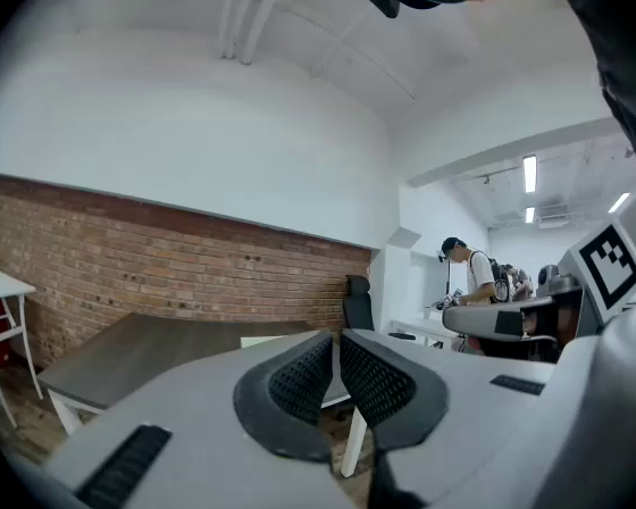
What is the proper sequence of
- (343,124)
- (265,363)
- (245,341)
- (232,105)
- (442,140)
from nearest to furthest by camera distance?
1. (265,363)
2. (245,341)
3. (232,105)
4. (442,140)
5. (343,124)

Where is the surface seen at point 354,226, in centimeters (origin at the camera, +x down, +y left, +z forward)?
(-24.0, -31.7, 143.7)

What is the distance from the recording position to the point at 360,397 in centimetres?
8.3

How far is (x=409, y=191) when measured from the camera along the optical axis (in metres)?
1.534

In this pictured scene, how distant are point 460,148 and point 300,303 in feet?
6.129

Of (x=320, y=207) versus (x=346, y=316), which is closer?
(x=346, y=316)

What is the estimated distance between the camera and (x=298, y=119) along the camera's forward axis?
3.973 ft

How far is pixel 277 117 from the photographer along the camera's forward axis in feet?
3.691

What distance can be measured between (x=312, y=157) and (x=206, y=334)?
141.2 cm

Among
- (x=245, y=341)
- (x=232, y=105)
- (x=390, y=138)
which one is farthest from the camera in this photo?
(x=390, y=138)

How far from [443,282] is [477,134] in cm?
219.8

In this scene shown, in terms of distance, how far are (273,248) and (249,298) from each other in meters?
0.389

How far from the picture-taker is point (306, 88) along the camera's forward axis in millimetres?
1260

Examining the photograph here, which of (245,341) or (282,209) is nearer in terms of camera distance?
(245,341)

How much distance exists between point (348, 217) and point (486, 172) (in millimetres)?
3040

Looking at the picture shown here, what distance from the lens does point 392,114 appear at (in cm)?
169.0

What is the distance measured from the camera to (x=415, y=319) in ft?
4.786

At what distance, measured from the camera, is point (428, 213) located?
2138 mm

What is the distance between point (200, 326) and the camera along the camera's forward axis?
893mm

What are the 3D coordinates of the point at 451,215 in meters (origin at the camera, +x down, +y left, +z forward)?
(-0.713, -2.475, 2.595)

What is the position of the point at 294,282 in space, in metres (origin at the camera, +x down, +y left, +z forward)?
(0.213, 0.179, 1.308)

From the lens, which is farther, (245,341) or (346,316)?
(346,316)

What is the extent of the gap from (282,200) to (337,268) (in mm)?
745
